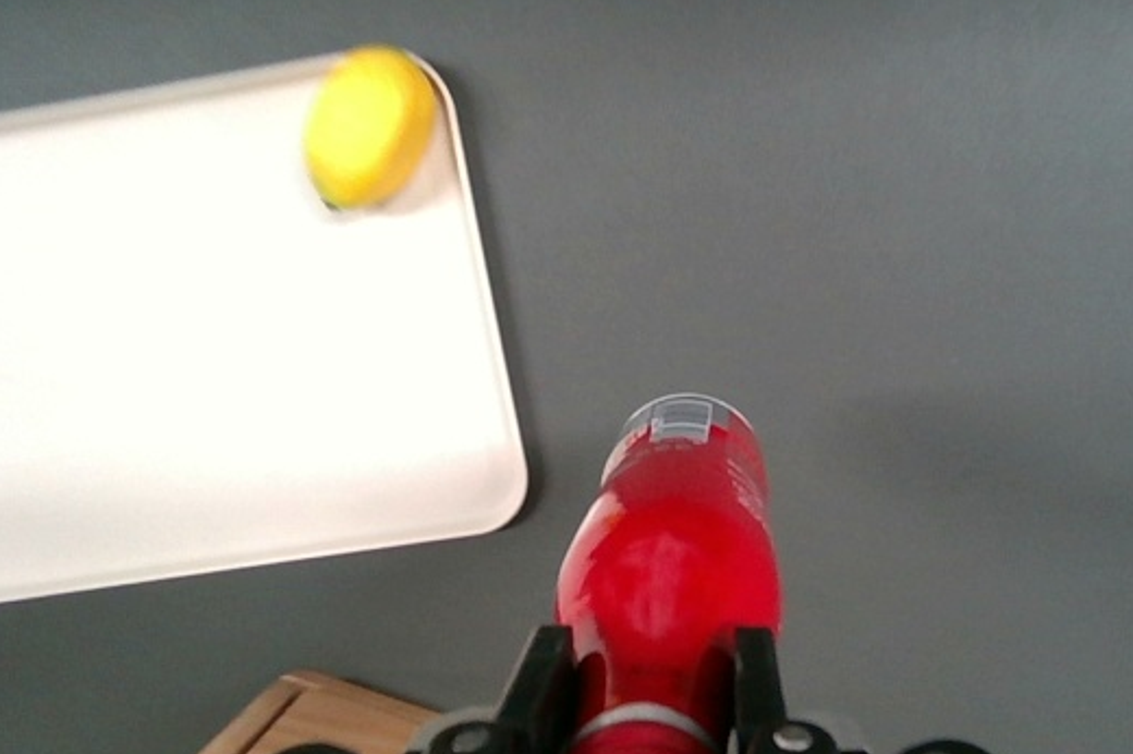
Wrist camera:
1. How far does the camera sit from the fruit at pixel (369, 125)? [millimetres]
Approximately 409 millimetres.
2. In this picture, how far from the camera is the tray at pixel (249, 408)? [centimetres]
Roughly 48.5 centimetres from the viewpoint.
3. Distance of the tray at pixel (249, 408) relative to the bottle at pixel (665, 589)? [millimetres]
About 408 millimetres, straight-line.
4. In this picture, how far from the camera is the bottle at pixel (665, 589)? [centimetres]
I'd estimate 16.6 centimetres.
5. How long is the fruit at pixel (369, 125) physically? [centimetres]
close to 8.5 centimetres
